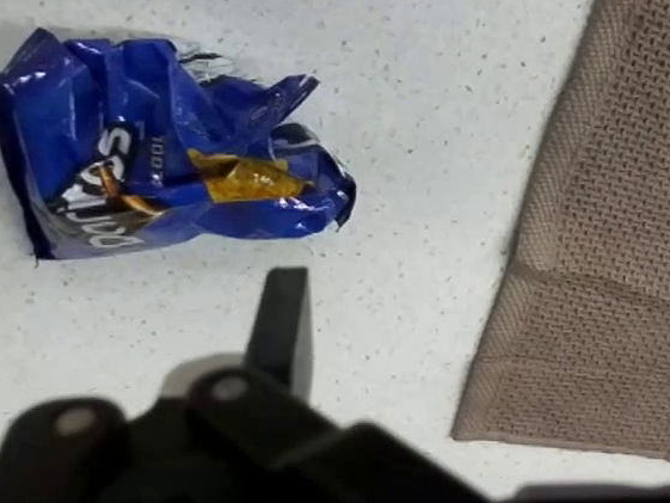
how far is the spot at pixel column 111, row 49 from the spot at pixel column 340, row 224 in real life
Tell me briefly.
About 12.2 cm, straight-line.
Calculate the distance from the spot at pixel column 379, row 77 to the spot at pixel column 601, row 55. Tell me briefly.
It's about 9.8 cm.
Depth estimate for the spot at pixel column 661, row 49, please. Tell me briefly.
Maybe 37.4 cm.
